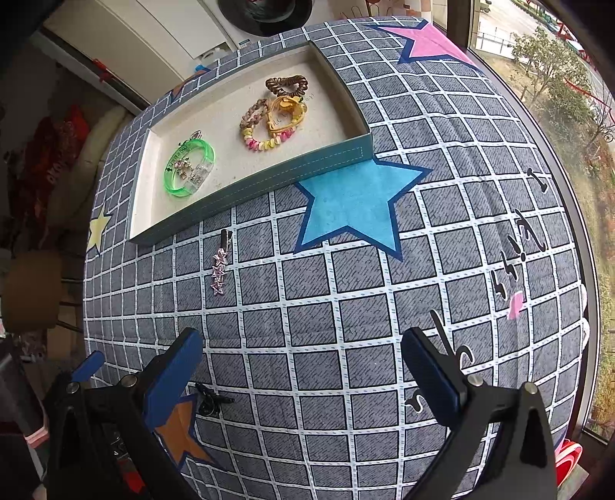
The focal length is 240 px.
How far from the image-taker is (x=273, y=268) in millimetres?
204

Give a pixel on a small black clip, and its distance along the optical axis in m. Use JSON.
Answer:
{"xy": [210, 400], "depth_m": 0.190}

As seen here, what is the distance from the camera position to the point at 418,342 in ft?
0.284

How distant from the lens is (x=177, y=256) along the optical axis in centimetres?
24.4

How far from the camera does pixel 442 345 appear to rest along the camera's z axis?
0.150m

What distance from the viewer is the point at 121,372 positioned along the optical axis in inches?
9.99

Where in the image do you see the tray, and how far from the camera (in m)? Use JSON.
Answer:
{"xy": [269, 181], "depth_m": 0.200}

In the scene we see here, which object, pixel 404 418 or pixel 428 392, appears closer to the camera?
pixel 428 392

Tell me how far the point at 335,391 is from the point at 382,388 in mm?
38

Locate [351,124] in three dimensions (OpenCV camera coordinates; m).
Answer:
(0.050, -0.137, 0.203)

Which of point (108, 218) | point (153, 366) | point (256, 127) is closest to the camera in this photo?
point (153, 366)

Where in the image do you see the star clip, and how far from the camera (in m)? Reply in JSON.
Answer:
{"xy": [220, 269], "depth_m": 0.213}

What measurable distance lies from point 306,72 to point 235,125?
12.1 centimetres

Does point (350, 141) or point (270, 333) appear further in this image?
point (270, 333)

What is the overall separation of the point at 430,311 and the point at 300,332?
0.105m

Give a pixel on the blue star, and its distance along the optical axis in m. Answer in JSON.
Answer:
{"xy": [358, 204], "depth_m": 0.191}

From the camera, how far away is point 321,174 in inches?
8.12

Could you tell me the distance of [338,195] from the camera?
19.7 cm

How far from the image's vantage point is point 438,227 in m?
0.166

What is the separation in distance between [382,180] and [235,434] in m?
0.280

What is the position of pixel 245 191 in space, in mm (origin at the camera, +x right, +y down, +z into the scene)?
(-50, -65, 206)
